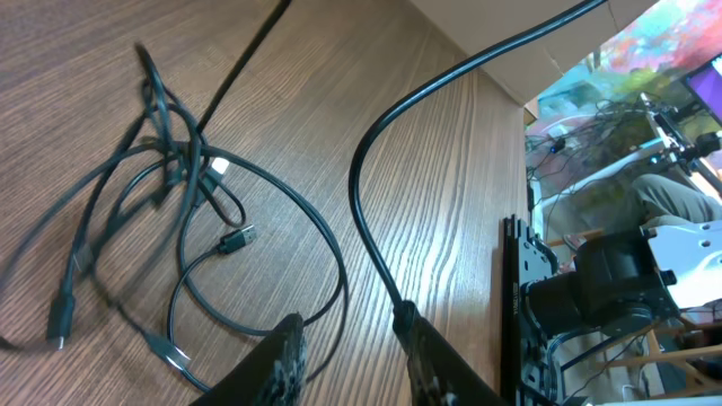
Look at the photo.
Is the spot at (573, 280) nearer the camera than the spot at (68, 32), or is it the reverse?
1. the spot at (573, 280) 2. the spot at (68, 32)
2.
Depth reading at the spot at (115, 71)?
1. 61.1 cm 2. 30.5 cm
2.
Let me check the distance from the spot at (472, 365) to the spot at (229, 338).
1. 13.6 cm 2. 25.2 cm 3. 7.4 cm
2.
How much more remote from the camera is the spot at (472, 365) than the spot at (269, 306)?
1. 18.2 cm 2. 25.4 cm 3. 13.0 cm 4. 9.2 cm
4.
Less than 51 cm from the camera: is that where the spot at (481, 360) is?
1. No 2. Yes
2.
What's the camera depth reading for the spot at (229, 338)?
1. 14.8 cm 2. 26.0 cm
2.
